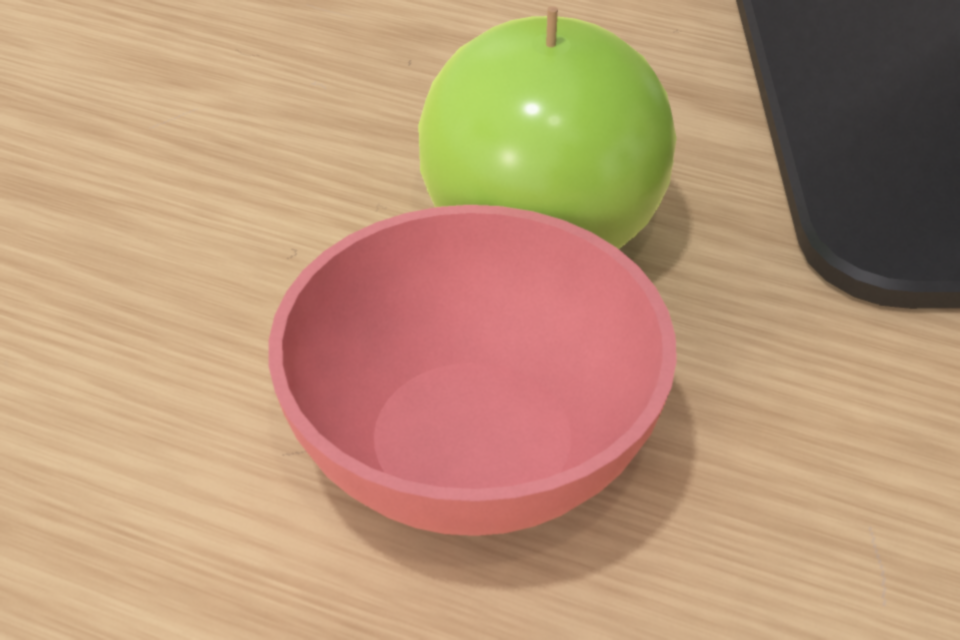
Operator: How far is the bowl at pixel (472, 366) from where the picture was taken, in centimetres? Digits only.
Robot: 35.1
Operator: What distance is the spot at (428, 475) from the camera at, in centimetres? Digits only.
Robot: 32.7
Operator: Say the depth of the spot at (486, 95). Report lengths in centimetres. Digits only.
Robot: 34.2
